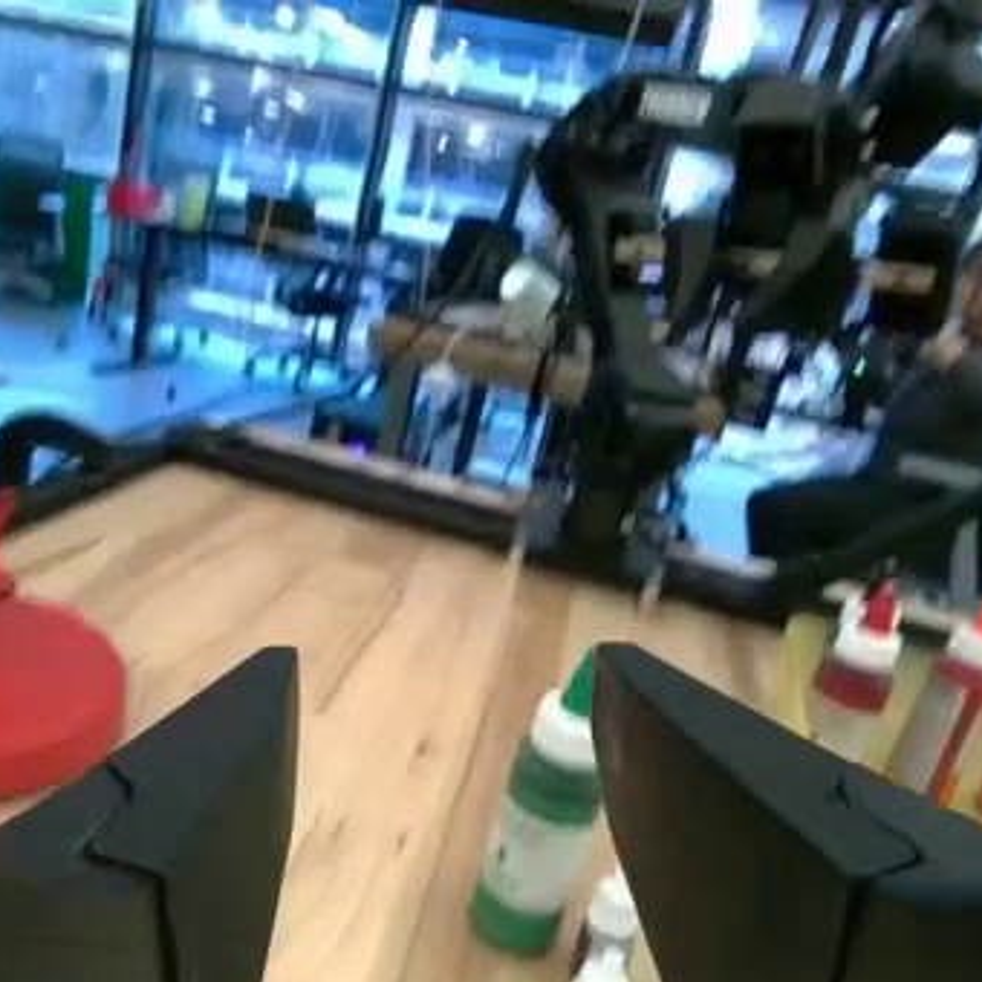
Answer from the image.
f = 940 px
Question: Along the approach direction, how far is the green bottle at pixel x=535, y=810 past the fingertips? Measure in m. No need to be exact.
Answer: 0.18

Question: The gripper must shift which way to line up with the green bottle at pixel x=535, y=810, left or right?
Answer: right

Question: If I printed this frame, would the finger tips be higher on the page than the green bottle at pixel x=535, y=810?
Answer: yes

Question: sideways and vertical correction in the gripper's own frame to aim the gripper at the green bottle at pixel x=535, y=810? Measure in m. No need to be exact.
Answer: right by 0.05, down by 0.15

